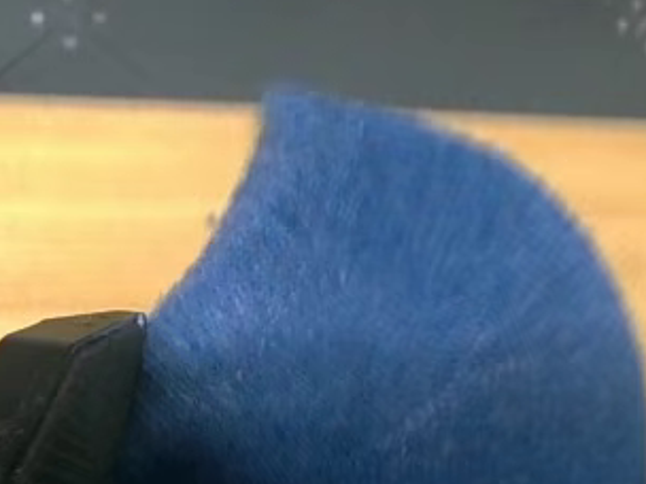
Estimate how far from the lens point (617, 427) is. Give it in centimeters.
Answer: 10.1 centimeters, roughly.
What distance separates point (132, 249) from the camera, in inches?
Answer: Depth: 4.4 inches.
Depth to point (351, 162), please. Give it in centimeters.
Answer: I'd say 11.0 centimeters.
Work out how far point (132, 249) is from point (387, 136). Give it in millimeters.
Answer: Around 37 millimeters.
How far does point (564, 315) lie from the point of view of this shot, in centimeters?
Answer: The depth is 10.6 centimeters.
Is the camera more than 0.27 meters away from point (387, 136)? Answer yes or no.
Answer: no
